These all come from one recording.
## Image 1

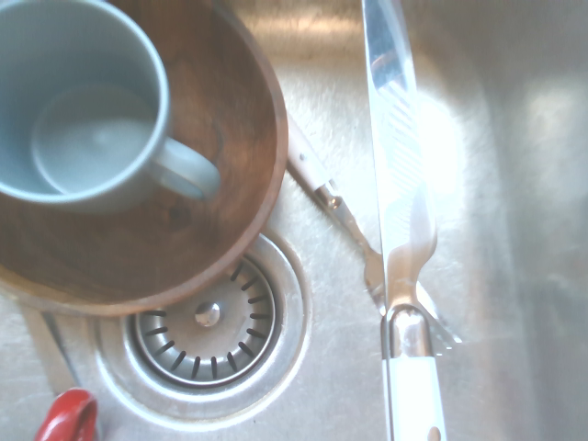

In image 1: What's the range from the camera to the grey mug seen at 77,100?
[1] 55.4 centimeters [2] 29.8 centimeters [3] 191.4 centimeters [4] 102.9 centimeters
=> [2] 29.8 centimeters
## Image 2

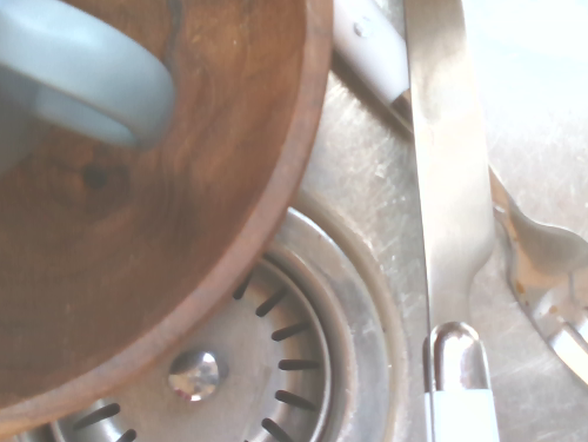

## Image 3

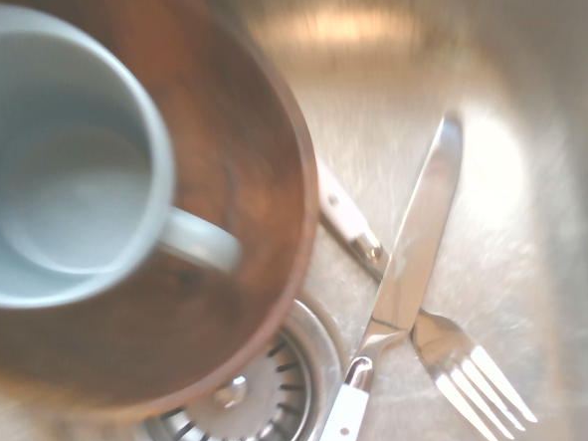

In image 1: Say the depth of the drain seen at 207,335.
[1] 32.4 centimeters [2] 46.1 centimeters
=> [1] 32.4 centimeters
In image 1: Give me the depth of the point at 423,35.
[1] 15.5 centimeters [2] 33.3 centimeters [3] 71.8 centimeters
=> [2] 33.3 centimeters
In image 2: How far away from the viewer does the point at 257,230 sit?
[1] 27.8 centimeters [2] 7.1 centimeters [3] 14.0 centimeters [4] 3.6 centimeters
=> [3] 14.0 centimeters
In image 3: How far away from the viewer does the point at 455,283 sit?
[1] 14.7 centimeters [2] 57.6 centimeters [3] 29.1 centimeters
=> [3] 29.1 centimeters
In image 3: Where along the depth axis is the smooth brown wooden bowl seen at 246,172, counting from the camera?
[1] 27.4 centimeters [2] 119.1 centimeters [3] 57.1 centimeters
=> [1] 27.4 centimeters
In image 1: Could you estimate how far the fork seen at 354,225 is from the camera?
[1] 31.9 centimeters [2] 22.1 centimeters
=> [1] 31.9 centimeters
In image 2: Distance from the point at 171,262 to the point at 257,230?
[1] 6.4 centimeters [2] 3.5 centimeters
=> [2] 3.5 centimeters
